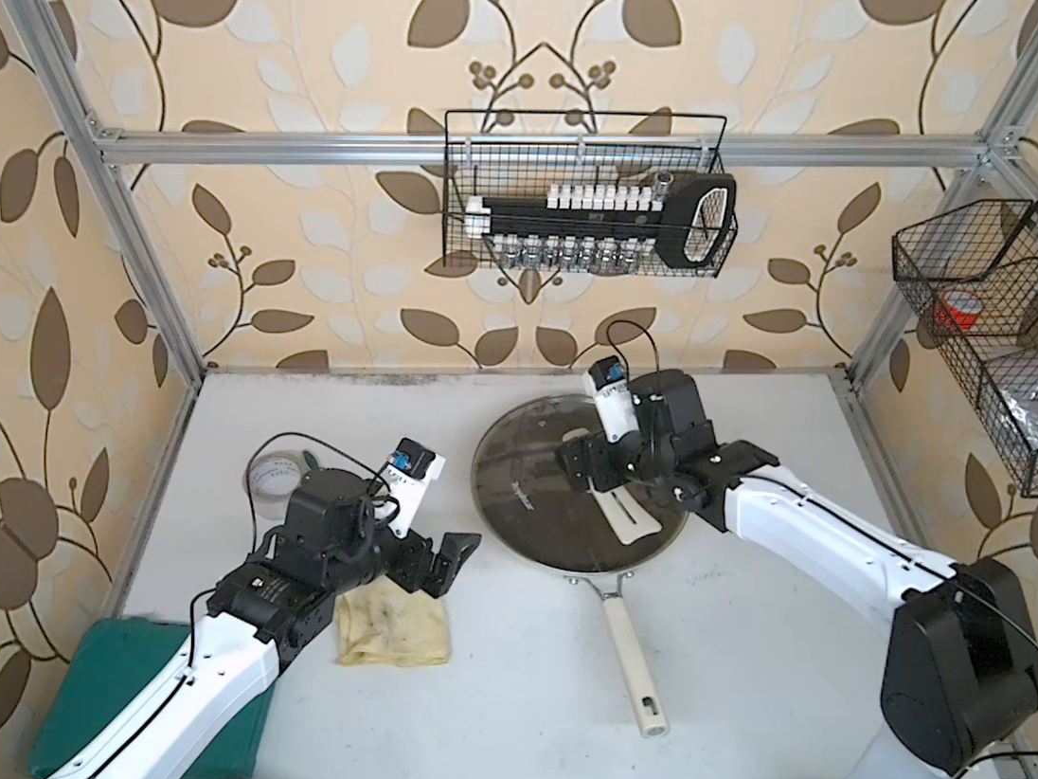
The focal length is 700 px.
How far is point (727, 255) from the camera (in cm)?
87.2
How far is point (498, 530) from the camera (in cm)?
92.3
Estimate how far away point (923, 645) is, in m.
0.456
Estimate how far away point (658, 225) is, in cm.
85.9
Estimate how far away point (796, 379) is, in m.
1.219
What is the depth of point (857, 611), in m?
0.531
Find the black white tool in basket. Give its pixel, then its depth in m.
(577, 223), 0.847 m
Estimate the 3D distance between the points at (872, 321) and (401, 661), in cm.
94.6
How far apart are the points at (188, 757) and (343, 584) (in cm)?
19.2
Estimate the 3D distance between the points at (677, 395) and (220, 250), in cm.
76.5
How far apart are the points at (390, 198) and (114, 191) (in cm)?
38.2
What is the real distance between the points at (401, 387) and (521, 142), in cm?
46.3
